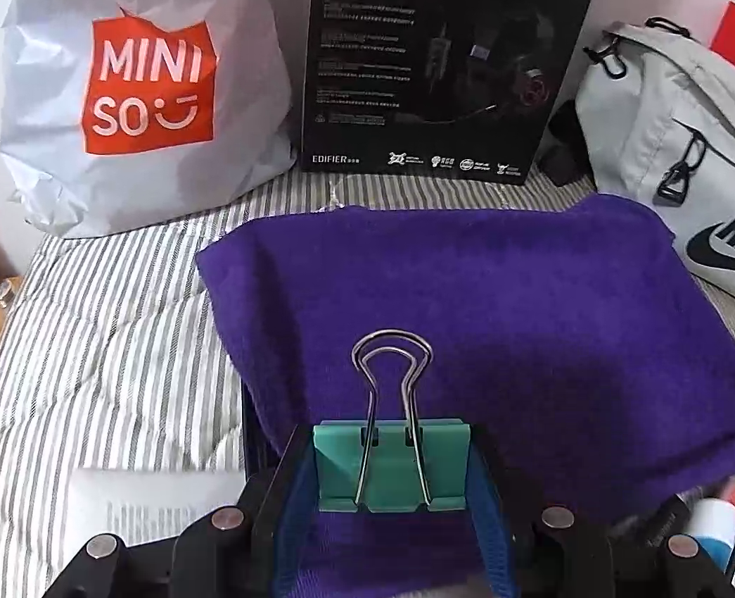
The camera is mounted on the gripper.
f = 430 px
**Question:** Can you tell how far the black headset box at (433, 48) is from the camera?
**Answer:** 282 mm

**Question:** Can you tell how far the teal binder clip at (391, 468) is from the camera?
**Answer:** 107 mm

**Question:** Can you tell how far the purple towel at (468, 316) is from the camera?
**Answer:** 267 mm

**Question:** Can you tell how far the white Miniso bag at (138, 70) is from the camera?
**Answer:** 195 mm

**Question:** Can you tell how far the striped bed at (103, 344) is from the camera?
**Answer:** 236 mm

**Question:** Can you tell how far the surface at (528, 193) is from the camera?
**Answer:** 384 mm

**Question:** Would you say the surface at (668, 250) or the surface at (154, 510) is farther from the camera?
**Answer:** The surface at (668, 250)

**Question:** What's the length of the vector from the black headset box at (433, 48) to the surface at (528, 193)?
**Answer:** 170 mm

